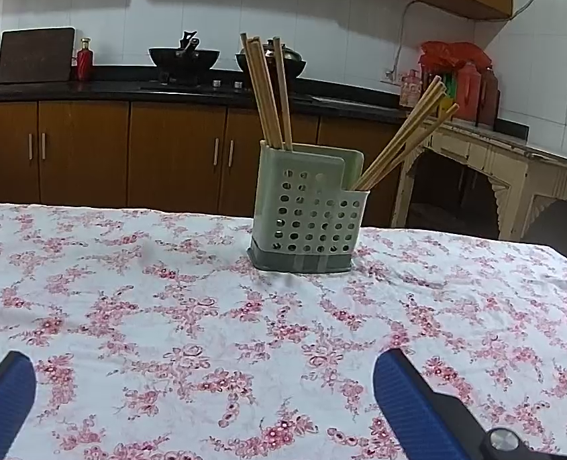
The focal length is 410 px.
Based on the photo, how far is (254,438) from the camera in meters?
0.25

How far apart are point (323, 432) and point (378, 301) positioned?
0.22m

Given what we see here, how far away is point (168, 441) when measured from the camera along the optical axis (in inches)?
9.06

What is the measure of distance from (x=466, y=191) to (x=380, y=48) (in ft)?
3.03

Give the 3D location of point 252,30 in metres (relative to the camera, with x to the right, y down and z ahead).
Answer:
(-0.125, -1.037, 1.969)

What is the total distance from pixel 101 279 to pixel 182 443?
0.23 meters

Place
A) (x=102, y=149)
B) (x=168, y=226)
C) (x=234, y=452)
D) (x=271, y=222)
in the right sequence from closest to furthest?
(x=234, y=452) < (x=271, y=222) < (x=168, y=226) < (x=102, y=149)

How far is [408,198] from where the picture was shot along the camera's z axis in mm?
1755

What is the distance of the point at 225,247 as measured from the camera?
0.53 meters

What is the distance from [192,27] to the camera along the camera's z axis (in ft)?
6.23

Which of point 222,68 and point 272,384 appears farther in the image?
point 222,68

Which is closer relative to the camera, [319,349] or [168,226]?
[319,349]

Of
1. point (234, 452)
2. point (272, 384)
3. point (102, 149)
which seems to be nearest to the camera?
point (234, 452)

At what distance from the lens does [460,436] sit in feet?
0.25

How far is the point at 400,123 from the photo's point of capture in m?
1.73

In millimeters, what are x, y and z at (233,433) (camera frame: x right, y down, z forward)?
(-29, 135, 249)

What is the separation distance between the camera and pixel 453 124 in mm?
1343

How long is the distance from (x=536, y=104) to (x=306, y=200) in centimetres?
197.7

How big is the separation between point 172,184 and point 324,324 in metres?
1.34

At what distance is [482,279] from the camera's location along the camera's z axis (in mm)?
573

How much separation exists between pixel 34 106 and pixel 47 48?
23.50 inches

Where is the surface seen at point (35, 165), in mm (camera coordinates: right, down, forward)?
(-991, -275, 1442)

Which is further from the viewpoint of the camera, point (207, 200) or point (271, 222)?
point (207, 200)
